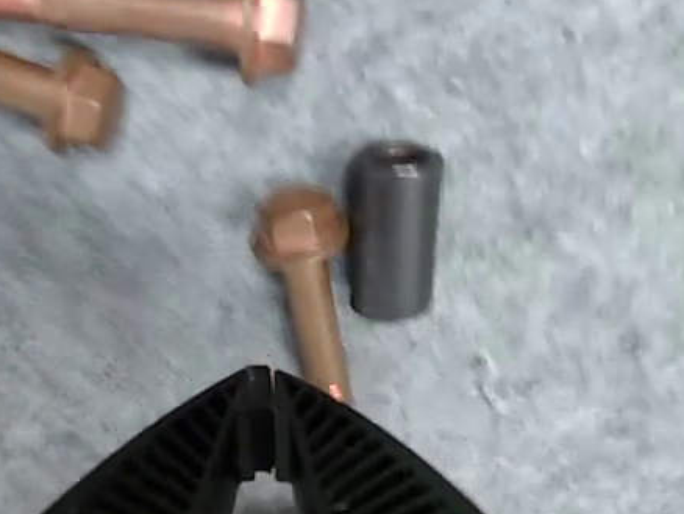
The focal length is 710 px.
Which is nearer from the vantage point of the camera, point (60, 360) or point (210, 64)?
point (210, 64)

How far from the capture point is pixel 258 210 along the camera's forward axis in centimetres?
15.5

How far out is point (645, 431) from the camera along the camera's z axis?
19.0 cm

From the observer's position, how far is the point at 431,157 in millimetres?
141

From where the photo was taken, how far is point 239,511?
19.7cm

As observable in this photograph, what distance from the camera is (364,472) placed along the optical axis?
10.1 cm

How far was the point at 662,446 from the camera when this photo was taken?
193mm

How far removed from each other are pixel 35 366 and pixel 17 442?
0.028 m

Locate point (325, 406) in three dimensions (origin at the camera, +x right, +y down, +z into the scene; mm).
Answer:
(-3, 25, 119)

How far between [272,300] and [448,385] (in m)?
0.051

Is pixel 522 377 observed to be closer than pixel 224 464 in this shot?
No

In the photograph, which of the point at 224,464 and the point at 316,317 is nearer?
the point at 224,464

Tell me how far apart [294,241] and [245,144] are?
2.4cm

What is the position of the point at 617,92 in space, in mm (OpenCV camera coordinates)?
(55, -33, 146)

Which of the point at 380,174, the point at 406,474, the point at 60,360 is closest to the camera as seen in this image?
the point at 406,474

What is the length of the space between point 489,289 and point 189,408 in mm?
81

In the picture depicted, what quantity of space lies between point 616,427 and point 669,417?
0.013 m

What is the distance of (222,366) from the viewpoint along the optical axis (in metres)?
0.177

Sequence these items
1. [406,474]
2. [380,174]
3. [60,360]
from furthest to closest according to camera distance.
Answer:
1. [60,360]
2. [380,174]
3. [406,474]

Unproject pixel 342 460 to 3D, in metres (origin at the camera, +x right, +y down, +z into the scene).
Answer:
(0.000, 0.030, 0.104)

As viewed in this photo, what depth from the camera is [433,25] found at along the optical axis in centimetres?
13.8

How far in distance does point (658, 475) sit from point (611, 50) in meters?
0.118

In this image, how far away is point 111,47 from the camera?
0.447ft
